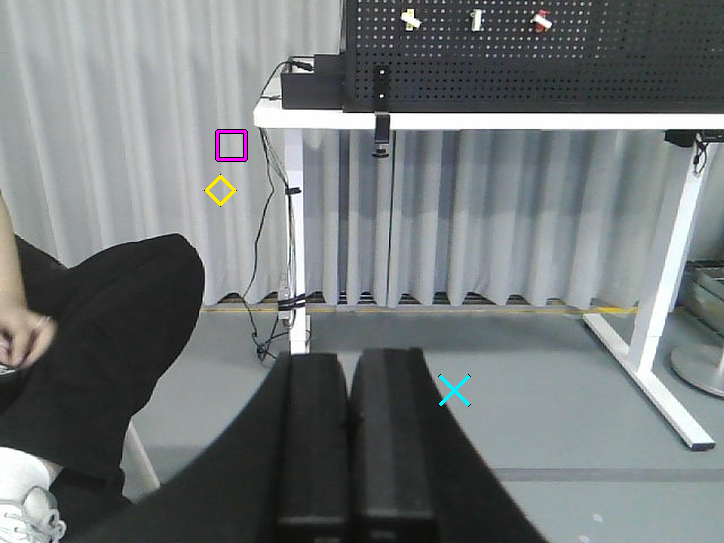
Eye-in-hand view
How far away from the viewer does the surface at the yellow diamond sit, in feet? 6.3
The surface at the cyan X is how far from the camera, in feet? 5.4
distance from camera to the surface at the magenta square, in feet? 6.0
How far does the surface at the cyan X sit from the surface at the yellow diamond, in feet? 3.3
